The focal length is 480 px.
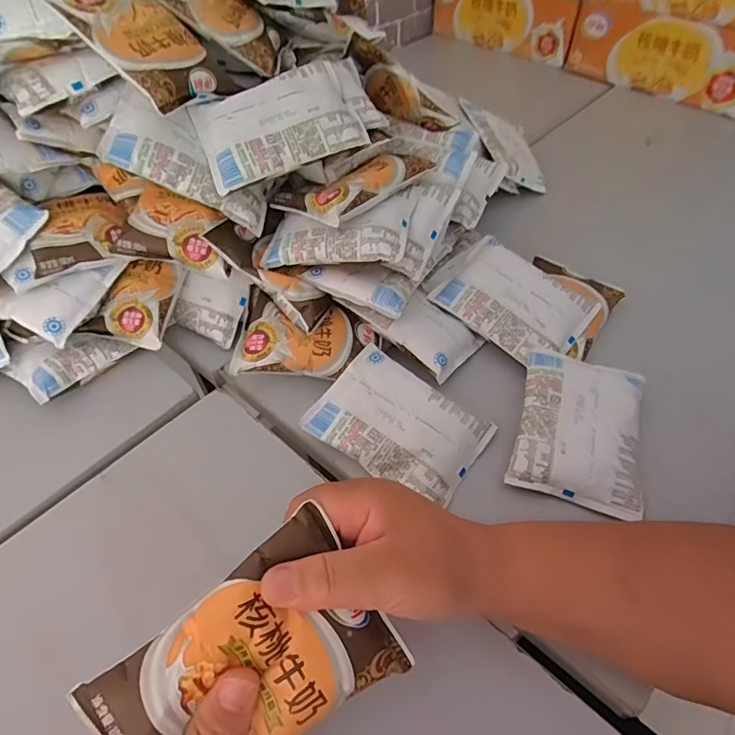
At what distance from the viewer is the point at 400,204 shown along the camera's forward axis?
0.42 metres

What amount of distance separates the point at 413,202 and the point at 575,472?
263mm

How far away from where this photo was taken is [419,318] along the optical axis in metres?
0.43

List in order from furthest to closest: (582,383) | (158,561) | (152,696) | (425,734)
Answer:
(582,383)
(158,561)
(425,734)
(152,696)

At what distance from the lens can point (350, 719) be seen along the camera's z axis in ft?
0.92

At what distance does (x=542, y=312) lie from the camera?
0.44 m

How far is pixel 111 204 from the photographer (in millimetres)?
449

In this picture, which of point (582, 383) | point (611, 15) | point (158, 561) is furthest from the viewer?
point (611, 15)

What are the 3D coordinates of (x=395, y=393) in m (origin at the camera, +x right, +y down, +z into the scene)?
(0.024, 0.021, 0.392)

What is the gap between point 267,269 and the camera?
1.391 ft

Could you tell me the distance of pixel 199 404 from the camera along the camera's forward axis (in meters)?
0.42

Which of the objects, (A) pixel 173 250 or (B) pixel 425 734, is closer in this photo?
(B) pixel 425 734

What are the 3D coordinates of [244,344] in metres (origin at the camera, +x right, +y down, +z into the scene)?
(-0.105, -0.020, 0.415)

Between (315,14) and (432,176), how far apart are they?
20.8 cm

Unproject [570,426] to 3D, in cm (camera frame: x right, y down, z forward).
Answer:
(16.0, 4.6, 37.6)

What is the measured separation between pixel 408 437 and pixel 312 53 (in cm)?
44.3

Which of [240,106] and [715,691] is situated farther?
[240,106]

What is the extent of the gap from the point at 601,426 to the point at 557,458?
0.152 feet

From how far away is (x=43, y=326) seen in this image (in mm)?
402

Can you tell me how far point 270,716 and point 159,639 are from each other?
0.06 meters

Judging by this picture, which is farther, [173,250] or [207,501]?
[173,250]

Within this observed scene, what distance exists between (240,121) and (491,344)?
0.29 m

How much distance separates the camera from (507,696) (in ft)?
0.94
